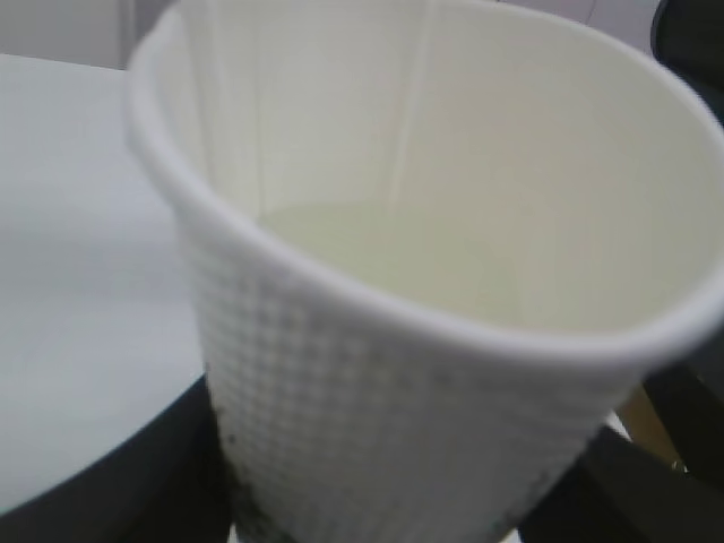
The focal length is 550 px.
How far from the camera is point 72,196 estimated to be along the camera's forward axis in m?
0.324

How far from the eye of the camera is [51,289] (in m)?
0.262

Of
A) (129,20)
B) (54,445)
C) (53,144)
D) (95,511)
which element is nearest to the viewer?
(95,511)

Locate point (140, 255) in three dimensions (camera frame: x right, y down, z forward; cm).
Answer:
(-11.7, 0.1, 29.7)

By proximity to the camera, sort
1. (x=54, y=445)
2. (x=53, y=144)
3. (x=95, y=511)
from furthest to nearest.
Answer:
(x=53, y=144) → (x=54, y=445) → (x=95, y=511)

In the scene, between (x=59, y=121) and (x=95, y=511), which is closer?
(x=95, y=511)

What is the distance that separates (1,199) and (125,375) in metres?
0.143

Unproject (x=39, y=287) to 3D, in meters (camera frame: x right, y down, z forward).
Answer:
(-0.150, 0.016, 0.261)

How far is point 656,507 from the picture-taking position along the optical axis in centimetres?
6.3

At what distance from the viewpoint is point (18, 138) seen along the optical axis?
35.6 cm

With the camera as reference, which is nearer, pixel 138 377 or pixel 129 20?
pixel 138 377

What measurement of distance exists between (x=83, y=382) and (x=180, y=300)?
0.062 meters

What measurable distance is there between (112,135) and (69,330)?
18.8 cm

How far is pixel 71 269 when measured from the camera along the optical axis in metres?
0.276

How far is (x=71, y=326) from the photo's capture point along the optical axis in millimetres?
247

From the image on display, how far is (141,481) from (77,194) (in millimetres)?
300

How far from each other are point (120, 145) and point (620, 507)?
15.08 inches

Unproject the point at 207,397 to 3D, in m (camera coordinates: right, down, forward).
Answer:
(-0.023, 0.021, 0.082)

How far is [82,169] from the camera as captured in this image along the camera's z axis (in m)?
0.347

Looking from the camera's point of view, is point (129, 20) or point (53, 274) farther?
point (129, 20)

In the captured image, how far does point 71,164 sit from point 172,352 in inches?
6.70

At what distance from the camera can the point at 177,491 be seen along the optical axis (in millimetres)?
71

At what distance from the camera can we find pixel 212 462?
0.266 feet
